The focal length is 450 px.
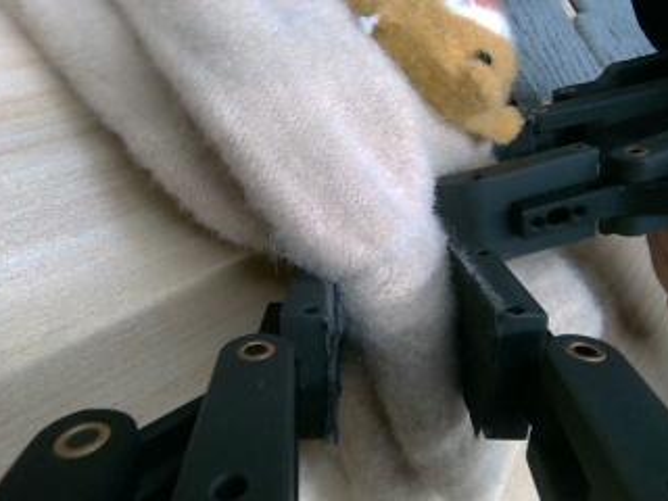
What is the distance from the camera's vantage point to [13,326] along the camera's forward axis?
0.083m

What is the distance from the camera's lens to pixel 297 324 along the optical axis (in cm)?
7.4

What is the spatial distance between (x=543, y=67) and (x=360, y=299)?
0.194 metres

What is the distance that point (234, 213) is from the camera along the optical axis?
89 mm

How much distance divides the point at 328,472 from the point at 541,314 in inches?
1.96

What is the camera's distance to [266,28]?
3.04 inches

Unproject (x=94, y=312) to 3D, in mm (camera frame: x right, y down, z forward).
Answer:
(-47, 12, 90)

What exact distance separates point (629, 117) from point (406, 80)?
89 millimetres

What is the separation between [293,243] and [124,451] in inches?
1.66

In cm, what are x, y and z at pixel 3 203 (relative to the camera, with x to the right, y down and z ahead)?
(-6.3, -0.9, 8.9)

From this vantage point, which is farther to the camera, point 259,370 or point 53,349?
point 53,349

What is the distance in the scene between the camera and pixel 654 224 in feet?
0.355

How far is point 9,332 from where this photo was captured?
3.25 inches

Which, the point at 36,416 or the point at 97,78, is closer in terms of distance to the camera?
the point at 36,416

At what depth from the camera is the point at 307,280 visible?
0.280 feet

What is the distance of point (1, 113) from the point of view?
9.4 centimetres

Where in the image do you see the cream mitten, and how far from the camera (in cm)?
(307, 134), 7.9 cm

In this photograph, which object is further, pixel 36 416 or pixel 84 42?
pixel 84 42
